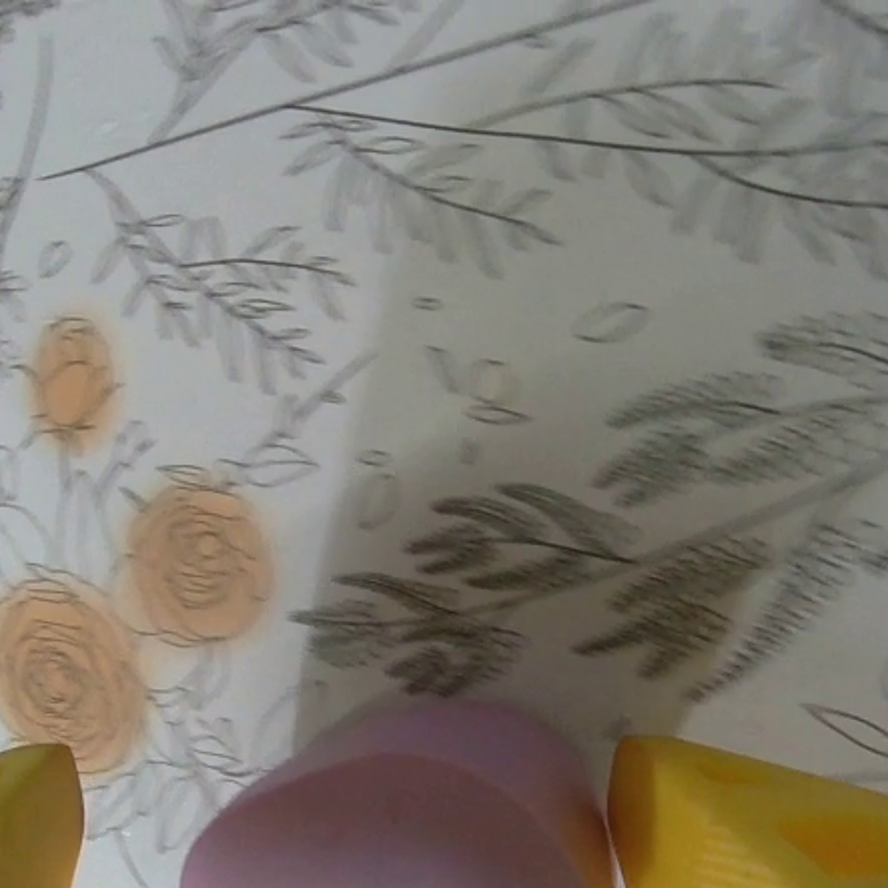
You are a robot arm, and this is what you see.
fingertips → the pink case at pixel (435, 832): 1.3 cm
